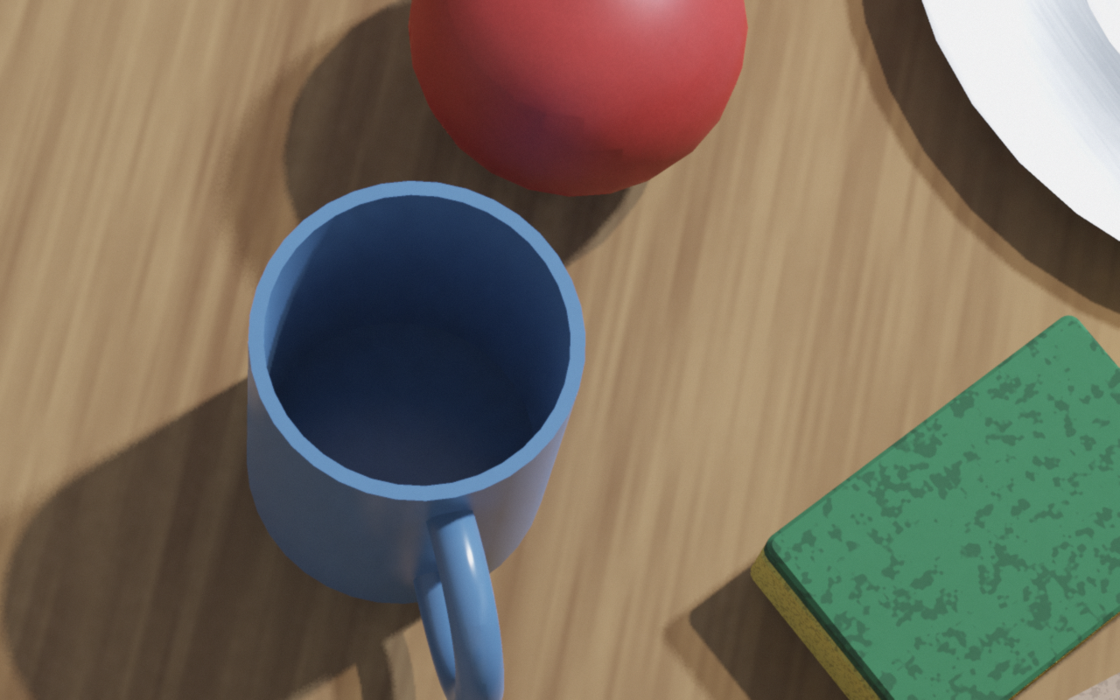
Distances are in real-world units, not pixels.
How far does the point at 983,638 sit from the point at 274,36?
0.707ft

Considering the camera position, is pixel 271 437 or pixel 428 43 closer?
pixel 271 437

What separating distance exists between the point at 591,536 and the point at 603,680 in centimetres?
3.3

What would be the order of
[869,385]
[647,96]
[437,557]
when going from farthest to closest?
[869,385] → [647,96] → [437,557]

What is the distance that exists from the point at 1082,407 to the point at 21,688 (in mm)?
240

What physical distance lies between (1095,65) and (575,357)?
0.183m

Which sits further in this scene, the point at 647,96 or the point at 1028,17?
the point at 1028,17

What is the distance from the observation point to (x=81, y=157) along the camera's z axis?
725 mm

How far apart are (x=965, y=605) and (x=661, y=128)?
122 mm

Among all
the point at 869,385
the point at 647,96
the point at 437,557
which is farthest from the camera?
the point at 869,385

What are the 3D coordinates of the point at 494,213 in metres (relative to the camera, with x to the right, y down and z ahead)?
(-0.013, -0.028, 0.641)

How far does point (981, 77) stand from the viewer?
2.416 feet

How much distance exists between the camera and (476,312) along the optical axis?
69.6 cm

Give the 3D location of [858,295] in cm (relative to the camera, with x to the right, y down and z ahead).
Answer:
(6.9, -1.3, 73.3)

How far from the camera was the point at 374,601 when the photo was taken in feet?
2.291

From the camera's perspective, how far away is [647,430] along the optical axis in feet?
2.353

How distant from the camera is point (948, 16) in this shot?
2.429 feet

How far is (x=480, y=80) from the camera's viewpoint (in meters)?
0.682

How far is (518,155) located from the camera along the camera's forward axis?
2.266ft

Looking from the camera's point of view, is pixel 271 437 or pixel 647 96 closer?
pixel 271 437

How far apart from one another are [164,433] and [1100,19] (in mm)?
243

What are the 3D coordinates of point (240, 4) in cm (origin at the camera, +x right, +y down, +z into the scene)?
(-7.5, -8.1, 74.1)

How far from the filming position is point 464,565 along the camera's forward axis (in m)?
0.627
